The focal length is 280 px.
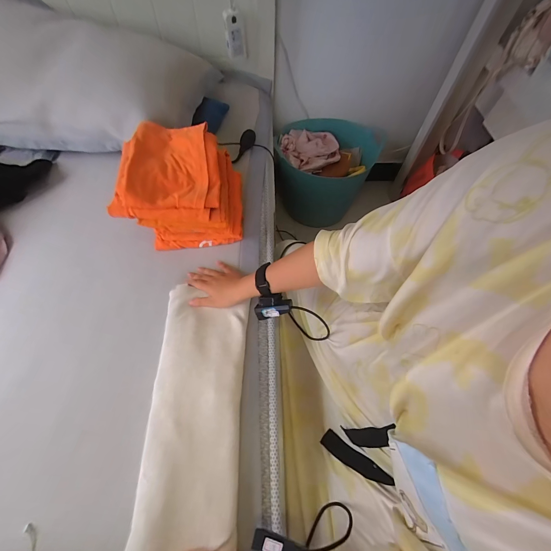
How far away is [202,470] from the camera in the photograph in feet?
1.442

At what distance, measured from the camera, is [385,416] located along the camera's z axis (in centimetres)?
40.1

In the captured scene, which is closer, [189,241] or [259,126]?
[189,241]

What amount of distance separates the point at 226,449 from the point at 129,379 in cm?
23.3

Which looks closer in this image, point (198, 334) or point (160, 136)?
point (198, 334)

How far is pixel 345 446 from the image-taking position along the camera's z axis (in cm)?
51.2

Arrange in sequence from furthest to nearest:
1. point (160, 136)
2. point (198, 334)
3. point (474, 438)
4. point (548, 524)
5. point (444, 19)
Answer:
point (444, 19)
point (160, 136)
point (198, 334)
point (474, 438)
point (548, 524)

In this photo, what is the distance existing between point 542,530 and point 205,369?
450mm

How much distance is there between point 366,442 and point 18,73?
1.106 m

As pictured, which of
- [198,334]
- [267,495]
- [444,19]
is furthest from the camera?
[444,19]

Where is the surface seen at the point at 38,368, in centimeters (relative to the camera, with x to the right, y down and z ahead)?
(-43.4, 17.0, 50.7)

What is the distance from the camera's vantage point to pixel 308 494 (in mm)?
504

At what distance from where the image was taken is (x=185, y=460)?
17.36 inches

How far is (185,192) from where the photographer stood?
22.47 inches

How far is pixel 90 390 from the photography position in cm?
50.6

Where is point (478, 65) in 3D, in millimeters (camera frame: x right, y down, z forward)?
(716, -741, 976)

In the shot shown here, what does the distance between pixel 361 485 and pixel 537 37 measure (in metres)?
1.209

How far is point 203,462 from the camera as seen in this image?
0.445 meters

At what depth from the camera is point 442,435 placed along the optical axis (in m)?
0.290

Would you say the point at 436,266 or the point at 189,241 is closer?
the point at 436,266

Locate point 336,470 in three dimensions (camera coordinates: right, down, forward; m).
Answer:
(0.108, 0.346, 0.492)

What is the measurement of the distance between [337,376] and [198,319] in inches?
11.75

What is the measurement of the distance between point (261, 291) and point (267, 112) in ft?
2.256
